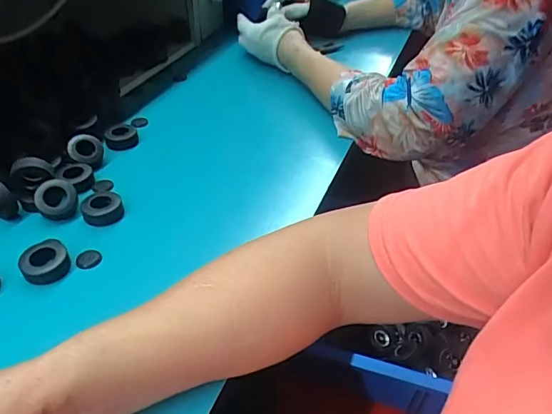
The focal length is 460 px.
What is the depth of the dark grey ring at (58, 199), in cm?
44.9
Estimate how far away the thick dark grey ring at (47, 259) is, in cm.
39.0
